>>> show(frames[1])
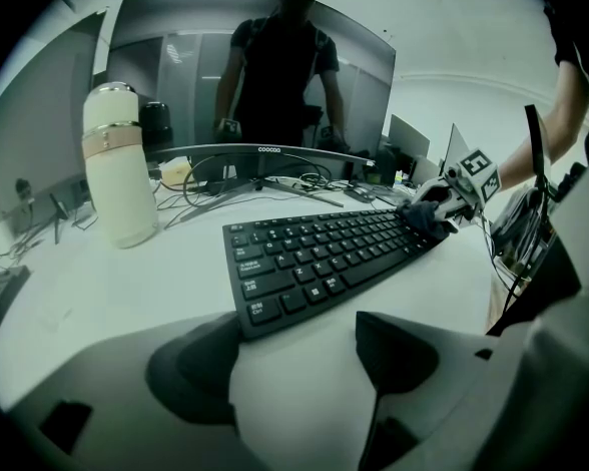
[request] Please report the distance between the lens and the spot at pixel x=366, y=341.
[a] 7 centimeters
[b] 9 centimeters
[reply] a
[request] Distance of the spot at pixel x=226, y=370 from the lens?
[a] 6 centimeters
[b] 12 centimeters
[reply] a
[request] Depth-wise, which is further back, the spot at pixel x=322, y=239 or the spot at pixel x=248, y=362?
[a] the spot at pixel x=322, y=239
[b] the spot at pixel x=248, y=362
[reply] a
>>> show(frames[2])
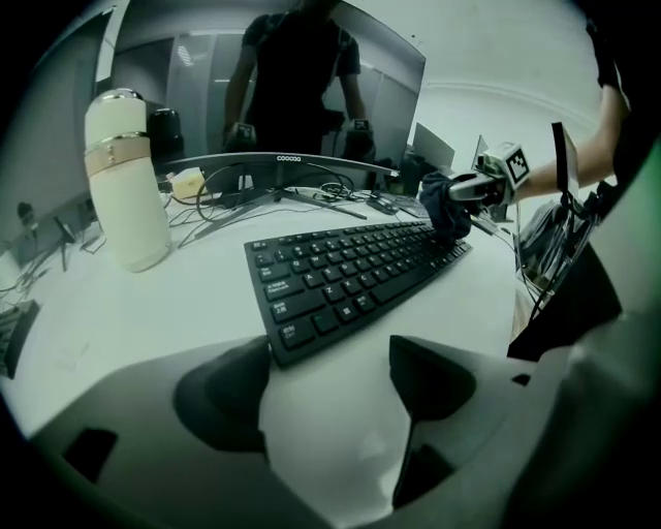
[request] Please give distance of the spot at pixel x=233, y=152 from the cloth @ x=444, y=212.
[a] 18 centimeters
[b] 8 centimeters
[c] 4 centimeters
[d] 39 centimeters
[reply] d
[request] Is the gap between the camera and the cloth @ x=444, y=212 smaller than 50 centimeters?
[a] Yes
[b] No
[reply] a
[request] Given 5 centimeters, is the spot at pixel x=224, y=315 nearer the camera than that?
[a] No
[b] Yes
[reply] a
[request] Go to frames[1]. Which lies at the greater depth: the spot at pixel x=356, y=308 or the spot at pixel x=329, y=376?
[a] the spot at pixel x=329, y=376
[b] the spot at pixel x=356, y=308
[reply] b
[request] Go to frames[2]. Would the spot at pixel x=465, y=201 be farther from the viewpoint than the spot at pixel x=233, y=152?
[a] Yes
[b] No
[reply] a
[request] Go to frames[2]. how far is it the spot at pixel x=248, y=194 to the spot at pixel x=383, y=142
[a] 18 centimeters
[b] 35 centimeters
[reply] b
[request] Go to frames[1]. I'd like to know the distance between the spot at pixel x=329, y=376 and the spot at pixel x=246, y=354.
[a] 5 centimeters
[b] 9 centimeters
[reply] a
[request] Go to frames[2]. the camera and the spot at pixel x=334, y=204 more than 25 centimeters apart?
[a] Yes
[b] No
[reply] a
